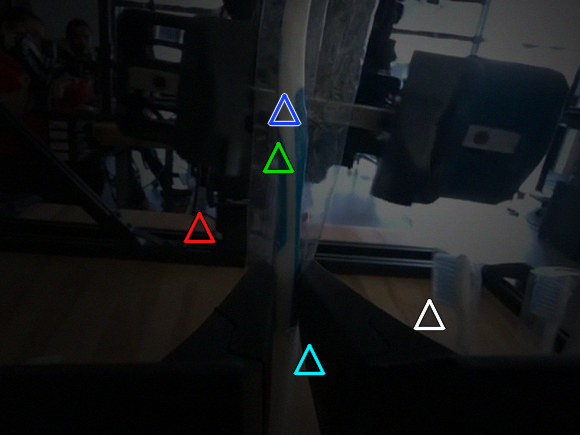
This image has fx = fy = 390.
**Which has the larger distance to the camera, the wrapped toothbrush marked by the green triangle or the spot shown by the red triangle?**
The spot shown by the red triangle

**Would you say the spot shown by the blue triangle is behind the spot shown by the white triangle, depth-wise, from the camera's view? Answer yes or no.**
No

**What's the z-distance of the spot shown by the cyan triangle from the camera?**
3.6 in

